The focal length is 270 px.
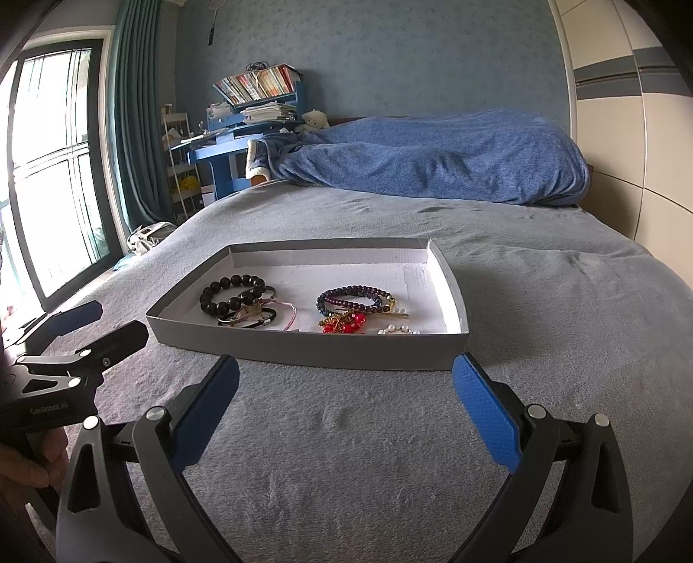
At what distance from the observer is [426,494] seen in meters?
0.104

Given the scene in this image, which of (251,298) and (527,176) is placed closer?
(251,298)

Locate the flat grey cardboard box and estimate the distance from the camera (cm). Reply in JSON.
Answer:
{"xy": [303, 347], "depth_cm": 18.8}

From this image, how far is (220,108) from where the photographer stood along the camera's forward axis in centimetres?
144.8

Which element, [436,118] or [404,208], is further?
[436,118]

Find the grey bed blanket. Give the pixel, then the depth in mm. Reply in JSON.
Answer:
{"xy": [347, 433], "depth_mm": 147}

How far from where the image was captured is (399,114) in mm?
1433

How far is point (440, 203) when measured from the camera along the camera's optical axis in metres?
0.701

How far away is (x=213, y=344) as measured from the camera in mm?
205

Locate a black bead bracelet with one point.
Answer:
(232, 295)

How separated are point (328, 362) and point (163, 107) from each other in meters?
2.390

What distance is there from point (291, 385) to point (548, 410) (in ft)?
0.633

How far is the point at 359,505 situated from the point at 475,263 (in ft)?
1.112

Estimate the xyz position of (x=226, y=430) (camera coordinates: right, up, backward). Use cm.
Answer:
(-7.8, -9.8, -14.7)

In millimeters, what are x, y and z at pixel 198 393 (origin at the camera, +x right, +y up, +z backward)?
(-49, -37, -76)

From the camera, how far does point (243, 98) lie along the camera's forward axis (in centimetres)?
139.5

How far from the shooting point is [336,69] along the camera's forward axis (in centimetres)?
135.6

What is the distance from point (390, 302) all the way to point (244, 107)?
1842 millimetres

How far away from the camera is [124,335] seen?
0.375 feet

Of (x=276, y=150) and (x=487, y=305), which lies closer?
(x=487, y=305)
